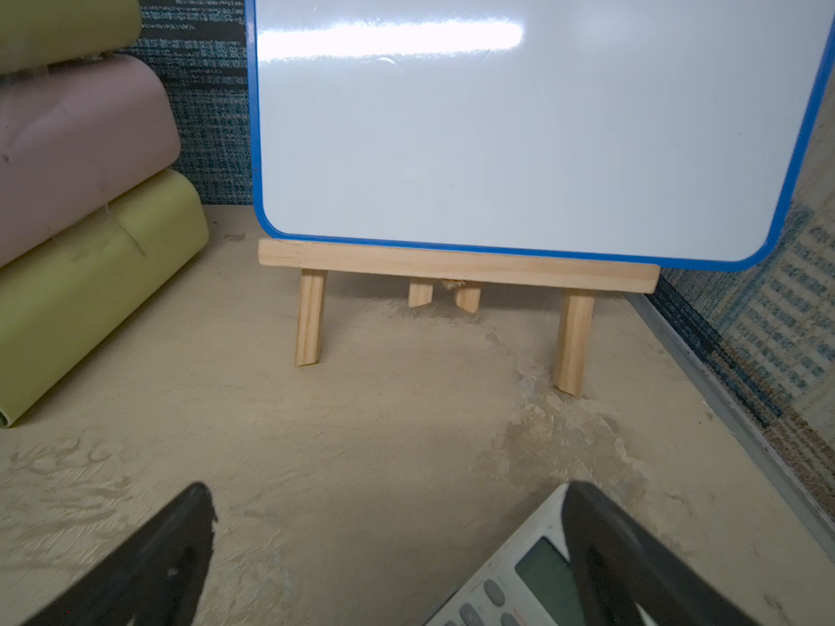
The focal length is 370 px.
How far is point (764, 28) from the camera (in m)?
0.180
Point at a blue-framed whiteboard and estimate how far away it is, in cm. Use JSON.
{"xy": [524, 116], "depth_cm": 19.8}
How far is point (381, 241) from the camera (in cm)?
22.1
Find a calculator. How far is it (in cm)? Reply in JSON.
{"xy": [512, 584], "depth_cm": 16.0}
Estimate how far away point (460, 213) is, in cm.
21.4
